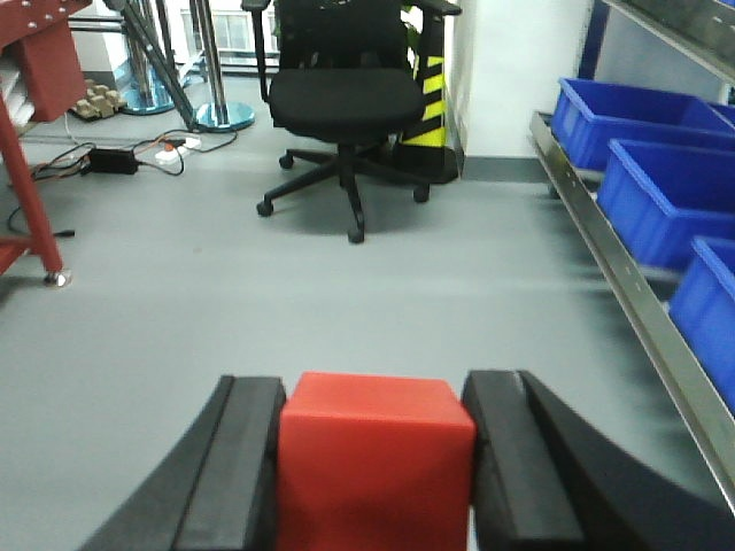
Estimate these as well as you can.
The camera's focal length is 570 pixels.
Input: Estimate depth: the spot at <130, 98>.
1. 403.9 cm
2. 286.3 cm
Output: 2.
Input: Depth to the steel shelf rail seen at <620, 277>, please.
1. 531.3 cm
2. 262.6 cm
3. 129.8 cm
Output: 3.
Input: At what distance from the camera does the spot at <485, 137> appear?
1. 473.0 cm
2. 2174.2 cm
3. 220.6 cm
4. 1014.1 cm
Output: 3.
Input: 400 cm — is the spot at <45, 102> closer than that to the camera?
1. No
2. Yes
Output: 2.
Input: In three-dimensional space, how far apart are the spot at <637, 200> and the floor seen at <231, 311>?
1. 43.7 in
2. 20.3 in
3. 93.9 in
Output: 1.
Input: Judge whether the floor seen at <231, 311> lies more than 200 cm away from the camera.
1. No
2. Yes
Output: 1.
